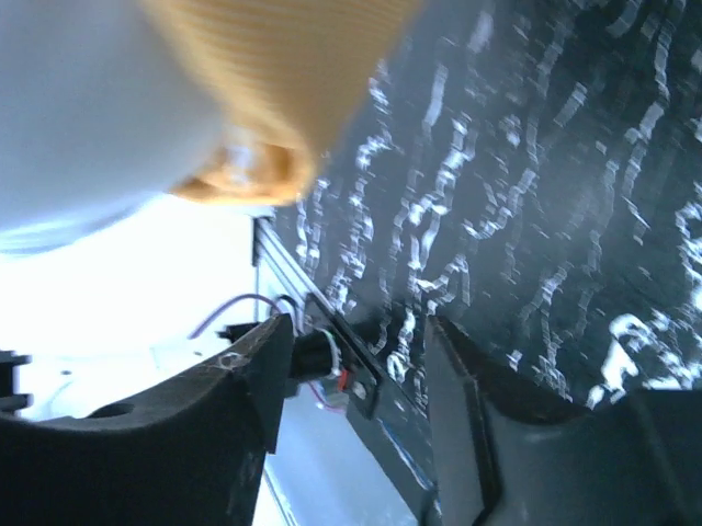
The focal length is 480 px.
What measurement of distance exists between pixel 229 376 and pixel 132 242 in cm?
74.2

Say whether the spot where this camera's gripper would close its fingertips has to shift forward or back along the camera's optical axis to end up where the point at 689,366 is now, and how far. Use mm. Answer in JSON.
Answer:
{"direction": "forward", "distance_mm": 95}

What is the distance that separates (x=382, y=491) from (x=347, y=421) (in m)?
0.100

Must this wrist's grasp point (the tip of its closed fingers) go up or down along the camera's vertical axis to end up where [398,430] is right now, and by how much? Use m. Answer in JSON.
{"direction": "down", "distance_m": 0.166}

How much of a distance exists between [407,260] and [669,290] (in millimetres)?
247

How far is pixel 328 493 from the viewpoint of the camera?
0.728m

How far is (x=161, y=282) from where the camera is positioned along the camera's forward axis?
81.8cm

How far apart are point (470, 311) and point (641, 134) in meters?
0.190

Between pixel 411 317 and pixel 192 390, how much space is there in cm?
39.4

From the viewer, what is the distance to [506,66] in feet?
1.079

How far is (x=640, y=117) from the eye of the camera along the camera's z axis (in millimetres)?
252

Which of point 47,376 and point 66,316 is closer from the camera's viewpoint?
point 47,376

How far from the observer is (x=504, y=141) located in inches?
13.37

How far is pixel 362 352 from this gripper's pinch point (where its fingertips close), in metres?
0.432

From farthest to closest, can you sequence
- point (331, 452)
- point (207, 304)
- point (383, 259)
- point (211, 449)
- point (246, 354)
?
point (207, 304), point (331, 452), point (383, 259), point (246, 354), point (211, 449)

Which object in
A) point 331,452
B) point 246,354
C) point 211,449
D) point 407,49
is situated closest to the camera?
point 211,449

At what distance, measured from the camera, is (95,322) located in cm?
79.4

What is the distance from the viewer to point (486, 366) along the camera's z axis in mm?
99

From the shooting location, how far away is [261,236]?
2.770ft

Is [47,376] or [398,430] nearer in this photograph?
[47,376]

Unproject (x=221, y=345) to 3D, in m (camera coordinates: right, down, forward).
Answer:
(-0.145, 0.093, 0.541)

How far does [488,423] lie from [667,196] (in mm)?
240

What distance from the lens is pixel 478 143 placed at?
0.362 meters

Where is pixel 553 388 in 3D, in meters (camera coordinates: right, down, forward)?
(0.143, 0.089, 0.326)

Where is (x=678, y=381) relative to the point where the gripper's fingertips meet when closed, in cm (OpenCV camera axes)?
(18.0, 4.7, 10.0)

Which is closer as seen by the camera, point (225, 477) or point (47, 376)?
point (225, 477)

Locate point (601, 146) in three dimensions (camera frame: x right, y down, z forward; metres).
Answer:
(0.149, -0.070, 0.274)
